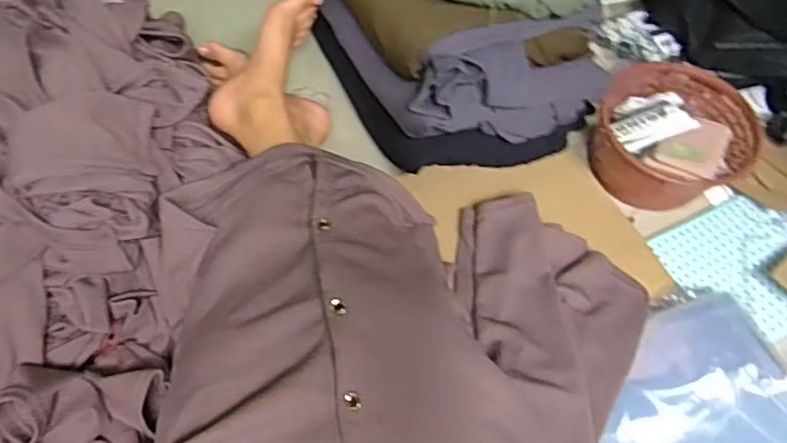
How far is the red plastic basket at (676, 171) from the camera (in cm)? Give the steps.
Opposite edges: (587, 136), (764, 136)
Physical size ≈ 22.7 cm
Size in the image = 764 − 587 = 177 px
Focal length ≈ 600 px
Depth = focal length × physical size ÷ size in the image = 600 × 22.7 ÷ 177 = 76.9 cm
